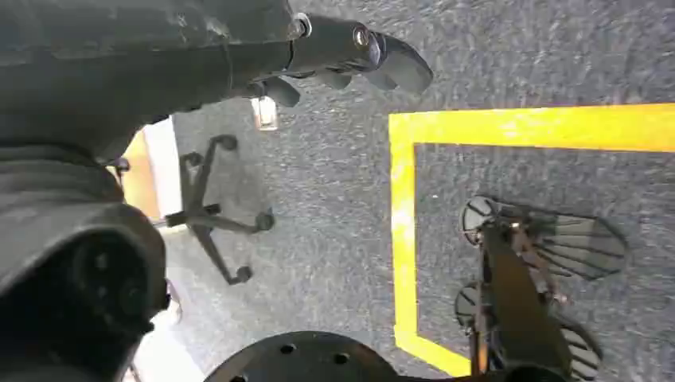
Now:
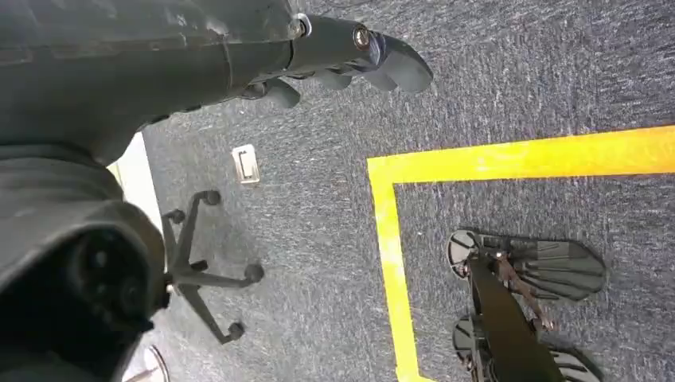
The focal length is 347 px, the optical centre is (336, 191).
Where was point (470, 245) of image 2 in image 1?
[487, 213]
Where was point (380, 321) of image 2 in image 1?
[384, 280]
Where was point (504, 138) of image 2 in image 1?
[540, 102]
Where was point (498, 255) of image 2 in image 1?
[514, 226]
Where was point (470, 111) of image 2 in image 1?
[507, 70]
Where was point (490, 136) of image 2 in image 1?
[525, 99]
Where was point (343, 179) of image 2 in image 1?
[362, 134]
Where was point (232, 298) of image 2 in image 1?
[242, 243]
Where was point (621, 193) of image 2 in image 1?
[662, 173]
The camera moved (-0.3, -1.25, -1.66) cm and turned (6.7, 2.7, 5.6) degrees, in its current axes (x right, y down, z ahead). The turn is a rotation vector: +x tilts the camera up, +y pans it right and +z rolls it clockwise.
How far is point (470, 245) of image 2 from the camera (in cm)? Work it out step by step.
Same point in image 1: (487, 213)
Lens distortion: small
Without the rotation = (487, 213) rotated by (-6.7, -2.7, -5.6) degrees = (473, 239)
Parallax in y = 239 - 245 = -6 px, too small to triangulate
Estimated depth ~ 59.0 cm
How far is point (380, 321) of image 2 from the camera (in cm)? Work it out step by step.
Same point in image 1: (384, 280)
Lens distortion: small
Without the rotation = (384, 280) rotated by (-6.7, -2.7, -5.6) degrees = (380, 319)
Parallax in y = 319 - 321 = -2 px, too small to triangulate
Estimated depth ~ 80.1 cm
